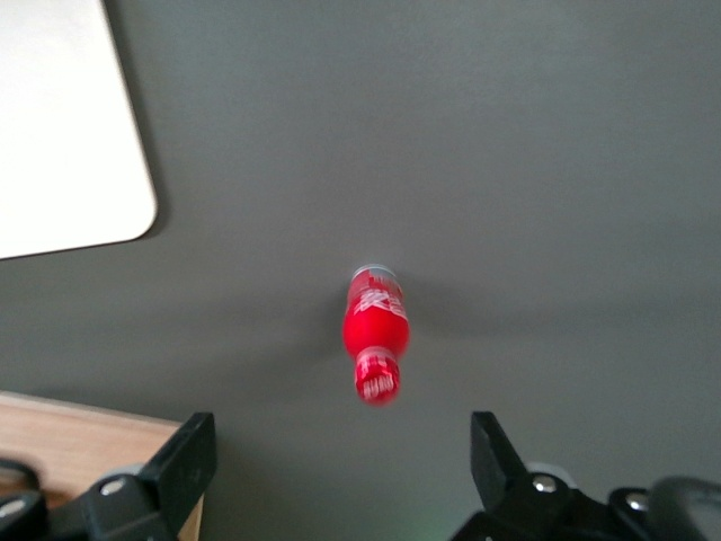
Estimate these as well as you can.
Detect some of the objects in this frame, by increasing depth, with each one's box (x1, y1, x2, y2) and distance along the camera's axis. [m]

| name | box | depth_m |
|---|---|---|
| red plastic bottle | [342, 265, 410, 406] | 0.298 |
| white rectangular board | [0, 0, 157, 259] | 0.399 |
| light wooden box | [0, 392, 203, 541] | 0.411 |

